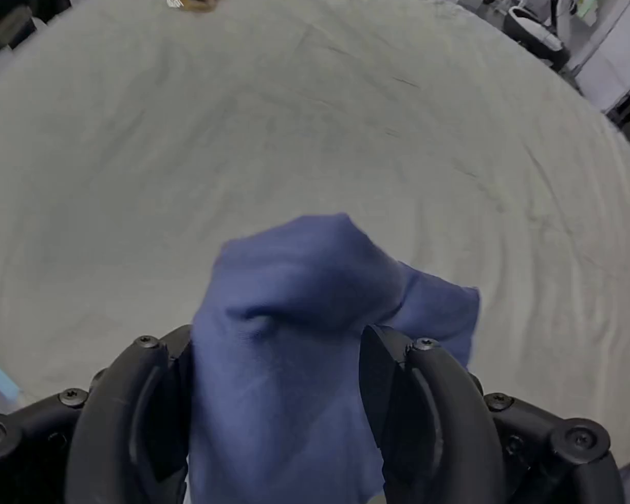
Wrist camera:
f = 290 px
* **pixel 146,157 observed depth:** 0.211 metres.
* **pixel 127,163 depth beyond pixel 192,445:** 0.117 metres.
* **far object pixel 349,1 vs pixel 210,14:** Pixel 349,1.
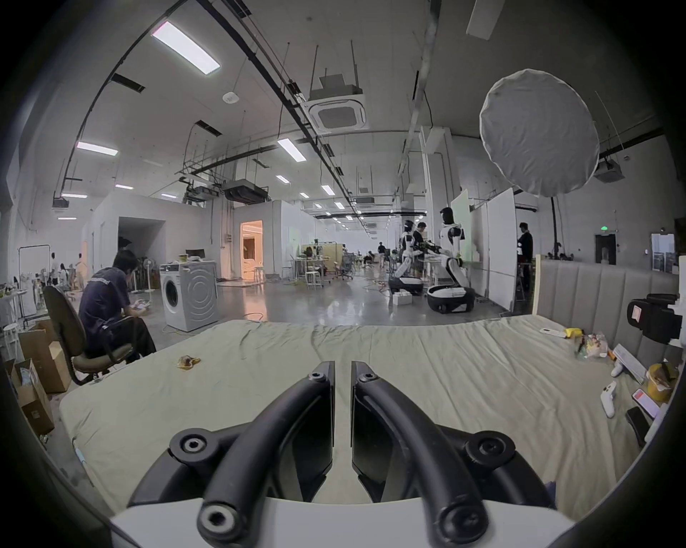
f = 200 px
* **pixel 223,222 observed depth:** 6.644 metres.
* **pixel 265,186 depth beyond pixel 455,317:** 4.524 metres.
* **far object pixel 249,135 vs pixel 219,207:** Pixel 219,207.
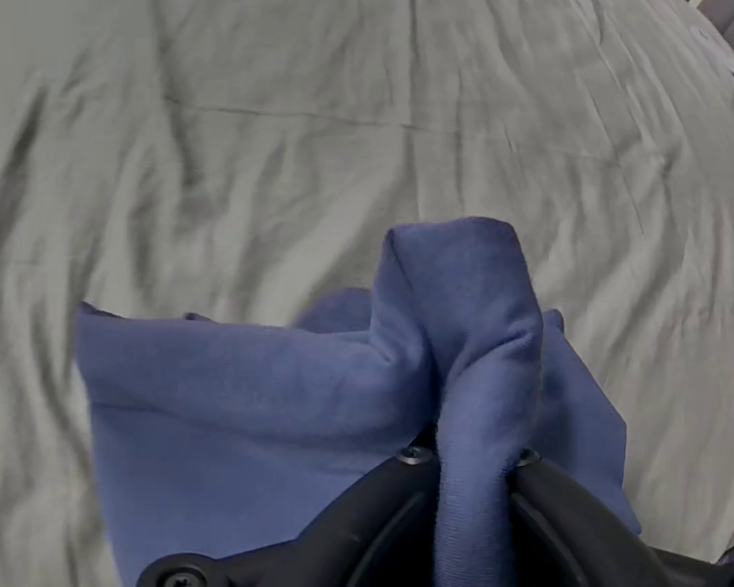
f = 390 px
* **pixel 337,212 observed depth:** 0.234 metres.
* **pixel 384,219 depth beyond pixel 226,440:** 0.078 metres.
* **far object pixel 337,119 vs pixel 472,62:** Pixel 472,62.
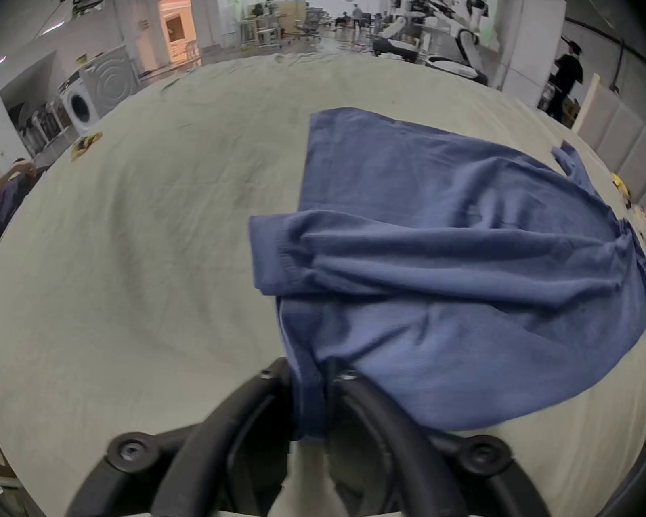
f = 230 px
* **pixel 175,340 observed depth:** 0.120 metres.
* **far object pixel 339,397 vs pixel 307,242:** Pixel 307,242.
